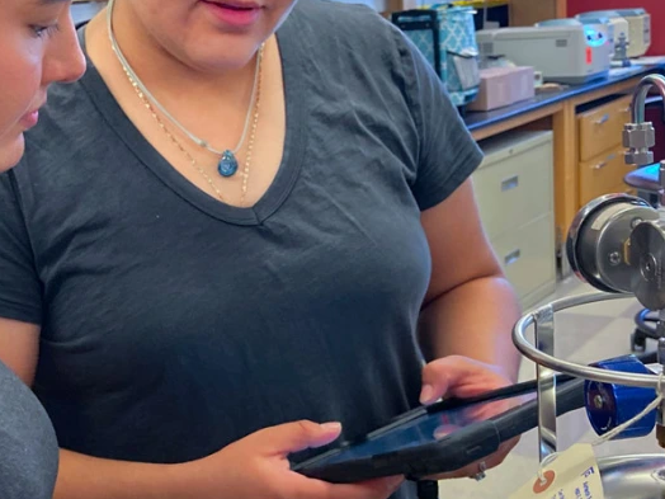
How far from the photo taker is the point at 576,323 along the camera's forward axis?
448 centimetres

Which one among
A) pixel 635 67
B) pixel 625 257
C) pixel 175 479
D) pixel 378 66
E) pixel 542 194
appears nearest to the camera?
pixel 625 257

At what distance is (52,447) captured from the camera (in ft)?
2.81

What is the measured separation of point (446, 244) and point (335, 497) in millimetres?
441

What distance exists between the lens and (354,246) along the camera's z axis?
106 centimetres

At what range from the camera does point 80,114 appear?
1.02 meters

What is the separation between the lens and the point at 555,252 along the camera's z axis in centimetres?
485

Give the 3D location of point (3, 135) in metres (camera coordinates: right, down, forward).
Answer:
(-0.25, -0.09, 0.75)

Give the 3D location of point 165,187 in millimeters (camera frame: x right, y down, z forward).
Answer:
(-165, -61, 1005)

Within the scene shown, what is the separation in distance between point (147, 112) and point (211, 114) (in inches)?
3.1

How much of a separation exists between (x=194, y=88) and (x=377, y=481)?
1.49 ft

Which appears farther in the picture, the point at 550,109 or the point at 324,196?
the point at 550,109

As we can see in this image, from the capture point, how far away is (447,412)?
976 mm

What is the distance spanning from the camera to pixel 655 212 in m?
0.69

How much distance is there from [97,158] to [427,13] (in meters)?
3.40

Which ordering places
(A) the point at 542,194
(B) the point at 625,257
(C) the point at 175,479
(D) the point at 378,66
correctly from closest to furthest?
(B) the point at 625,257 → (C) the point at 175,479 → (D) the point at 378,66 → (A) the point at 542,194

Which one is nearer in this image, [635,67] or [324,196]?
[324,196]

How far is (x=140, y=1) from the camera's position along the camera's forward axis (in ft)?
3.42

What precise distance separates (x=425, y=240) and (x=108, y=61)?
0.41 m

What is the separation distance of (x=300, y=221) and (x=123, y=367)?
229 mm

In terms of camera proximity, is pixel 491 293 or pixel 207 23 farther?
pixel 491 293

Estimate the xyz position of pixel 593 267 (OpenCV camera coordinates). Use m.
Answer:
(0.17, 0.01, 0.72)

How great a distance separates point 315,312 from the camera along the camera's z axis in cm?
104
